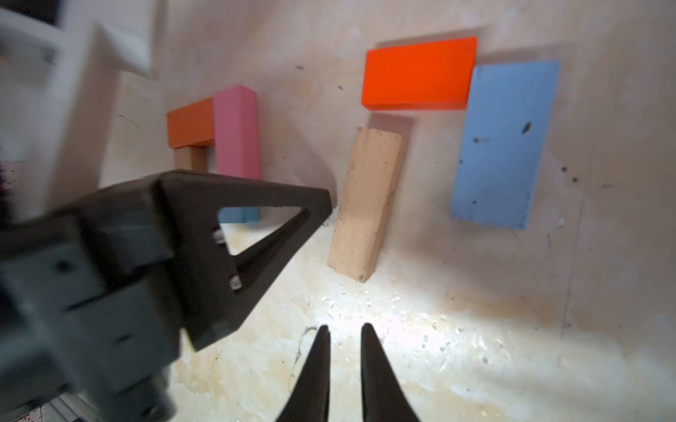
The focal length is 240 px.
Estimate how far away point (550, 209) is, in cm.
10.1
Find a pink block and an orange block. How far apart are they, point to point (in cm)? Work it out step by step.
Pink block: at (236, 134), depth ≈ 16.3 cm
Orange block: at (419, 74), depth ≈ 10.9 cm
Difference across the image ≈ 10.8 cm
Depth difference = 16.3 - 10.9 = 5.4 cm
Total distance = √(difference across the image² + depth difference²) = √(10.8² + 5.4²) = 12.1 cm
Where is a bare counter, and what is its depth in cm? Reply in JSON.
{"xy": [493, 347], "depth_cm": 11.4}
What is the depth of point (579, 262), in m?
0.10
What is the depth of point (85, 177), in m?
0.08
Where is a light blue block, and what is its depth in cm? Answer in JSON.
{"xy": [506, 146], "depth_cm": 9.5}
